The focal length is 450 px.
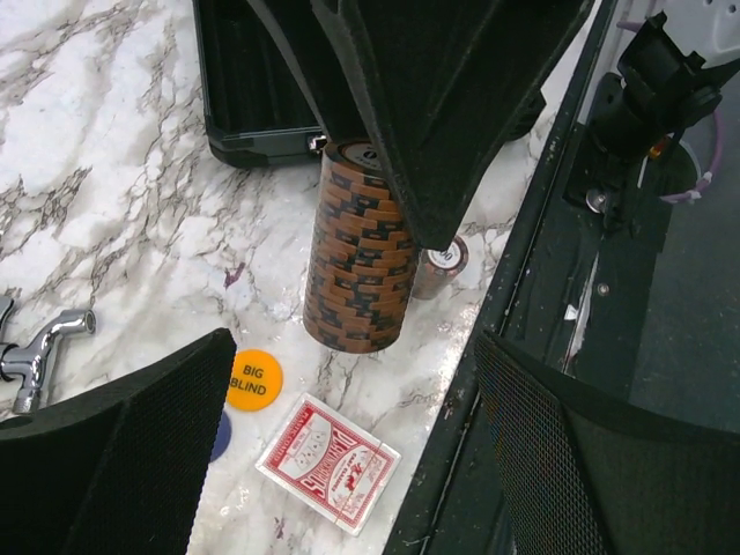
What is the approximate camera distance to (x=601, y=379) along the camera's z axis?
0.402 m

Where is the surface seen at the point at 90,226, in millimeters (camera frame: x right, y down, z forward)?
(-247, -50, 391)

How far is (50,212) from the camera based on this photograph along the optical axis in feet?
1.282

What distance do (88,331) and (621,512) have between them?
1.255 ft

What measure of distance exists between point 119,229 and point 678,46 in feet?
1.617

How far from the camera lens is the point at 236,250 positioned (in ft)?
1.318

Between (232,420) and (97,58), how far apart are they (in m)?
0.391

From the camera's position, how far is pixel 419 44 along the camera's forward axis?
0.106 meters

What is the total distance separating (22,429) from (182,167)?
39.7 cm

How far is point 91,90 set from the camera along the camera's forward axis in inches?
17.36

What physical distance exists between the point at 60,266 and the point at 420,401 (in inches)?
12.64

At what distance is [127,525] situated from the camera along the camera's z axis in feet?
0.279

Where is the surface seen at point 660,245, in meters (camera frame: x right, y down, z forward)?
(0.297, -0.039, 0.465)

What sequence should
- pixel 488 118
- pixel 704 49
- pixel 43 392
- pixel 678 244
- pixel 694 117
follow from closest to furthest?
1. pixel 488 118
2. pixel 43 392
3. pixel 704 49
4. pixel 694 117
5. pixel 678 244

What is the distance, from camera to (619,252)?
1.488ft

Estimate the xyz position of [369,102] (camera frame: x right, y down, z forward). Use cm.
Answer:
(-0.1, -4.4, 10.9)

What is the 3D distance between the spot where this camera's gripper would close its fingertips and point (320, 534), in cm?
24.9

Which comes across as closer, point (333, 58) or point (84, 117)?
point (333, 58)

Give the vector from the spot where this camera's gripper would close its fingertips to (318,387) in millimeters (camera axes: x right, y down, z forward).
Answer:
(-38, 66, 220)

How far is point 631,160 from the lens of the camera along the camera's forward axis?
48.1cm

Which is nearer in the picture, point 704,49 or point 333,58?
point 333,58

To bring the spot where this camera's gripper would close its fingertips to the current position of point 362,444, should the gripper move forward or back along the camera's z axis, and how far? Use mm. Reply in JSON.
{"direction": "forward", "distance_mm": 192}

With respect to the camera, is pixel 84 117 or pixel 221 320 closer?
pixel 221 320

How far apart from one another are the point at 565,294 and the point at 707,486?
1.344 feet

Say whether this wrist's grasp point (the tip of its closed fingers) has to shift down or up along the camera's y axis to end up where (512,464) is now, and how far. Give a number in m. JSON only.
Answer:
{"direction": "down", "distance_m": 0.026}

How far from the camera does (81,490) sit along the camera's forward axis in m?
0.071

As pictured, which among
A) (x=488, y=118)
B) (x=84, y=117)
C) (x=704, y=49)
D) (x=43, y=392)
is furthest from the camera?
(x=84, y=117)
